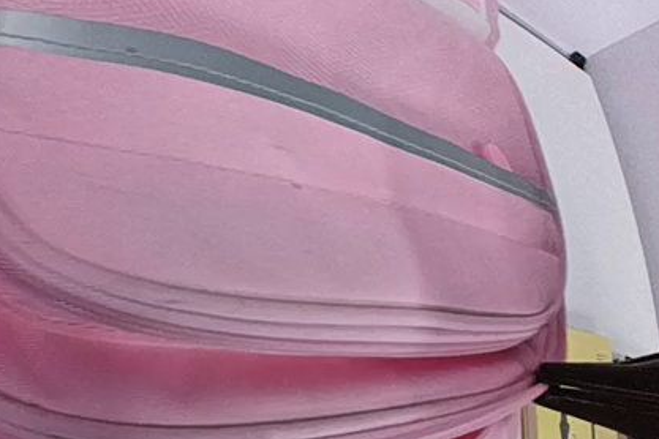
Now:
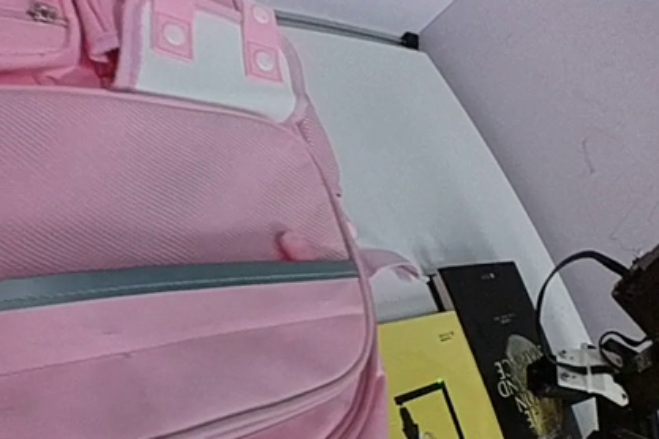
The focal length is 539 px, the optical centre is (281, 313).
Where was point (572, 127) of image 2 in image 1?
out of view
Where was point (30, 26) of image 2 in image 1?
out of view
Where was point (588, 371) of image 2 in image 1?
out of view
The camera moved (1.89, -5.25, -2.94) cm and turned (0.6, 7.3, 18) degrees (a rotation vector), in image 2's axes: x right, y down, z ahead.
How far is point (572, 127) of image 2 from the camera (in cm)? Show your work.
In image 1: out of view, so can't triangulate
Depth by eye ~ 61.5 cm
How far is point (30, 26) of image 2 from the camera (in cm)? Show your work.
In image 1: out of view, so can't triangulate
Depth by eye ~ 19.5 cm
